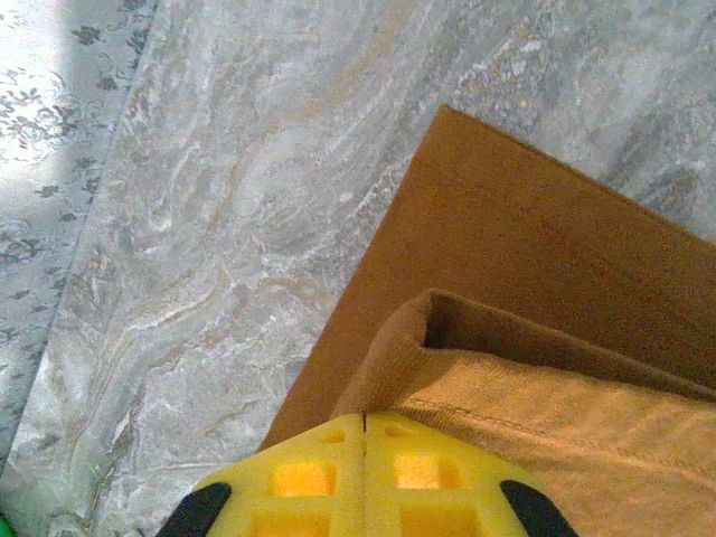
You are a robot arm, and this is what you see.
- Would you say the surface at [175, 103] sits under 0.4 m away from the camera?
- Yes.
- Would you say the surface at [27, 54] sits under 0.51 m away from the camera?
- Yes.
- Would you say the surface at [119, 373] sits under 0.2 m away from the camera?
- No.
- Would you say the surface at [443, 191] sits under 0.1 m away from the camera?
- No.
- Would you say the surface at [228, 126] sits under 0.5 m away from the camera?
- Yes.
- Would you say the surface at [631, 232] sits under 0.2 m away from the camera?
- Yes.
